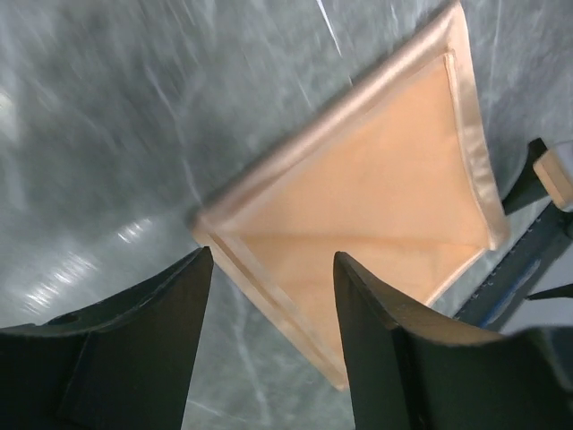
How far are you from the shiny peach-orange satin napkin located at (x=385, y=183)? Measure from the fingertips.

I'd put it at 16.1 centimetres.

